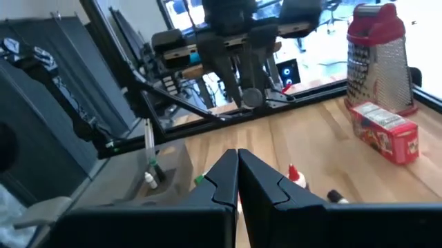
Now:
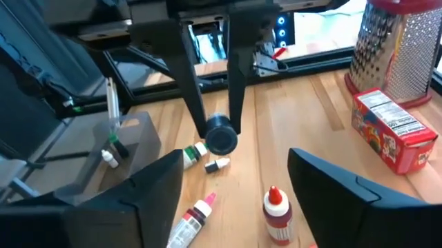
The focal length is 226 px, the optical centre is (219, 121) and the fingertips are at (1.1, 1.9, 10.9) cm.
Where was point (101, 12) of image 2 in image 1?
[178, 40]
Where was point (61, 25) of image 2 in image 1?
[158, 45]
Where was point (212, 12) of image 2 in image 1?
[240, 36]
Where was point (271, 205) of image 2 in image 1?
[291, 180]
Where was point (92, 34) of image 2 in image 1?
[171, 53]
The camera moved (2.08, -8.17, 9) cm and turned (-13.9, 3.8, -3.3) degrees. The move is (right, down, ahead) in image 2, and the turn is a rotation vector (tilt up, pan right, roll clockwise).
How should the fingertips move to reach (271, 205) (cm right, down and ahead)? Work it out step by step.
Same point in image 1: (291, 180)
Lens distortion: small
Without the rotation = (291, 180) rotated by (13.9, -3.8, 3.3) degrees = (271, 127)
Shift in y = 127 − 205 = -78 px
Pixels from centre = 127 − 121 = 6 px
Depth = (focal length × move down − pixels from centre × move ahead) / shift = (226 × (-8.17) − 6 × 9) / (-78) = (-1846.42 − 54) / (-78) = -1900.42 / (-78) = 24.4 cm
Right of the camera = (x − centre x) × depth / focal length = (271 − 219) × 24.4 / 226 = 5.6 cm
Down from the camera = (y − centre y) × depth / focal length = (205 − 121) × 24.4 / 226 = 9.1 cm
From the fingertips = (right, down, depth) − fingertips = (5.6, 9.1, 24.4) − (1.1, 1.9, 10.9) = (4.5, 7.2, 13.5) cm
Would closing now pinch that exact spot? no
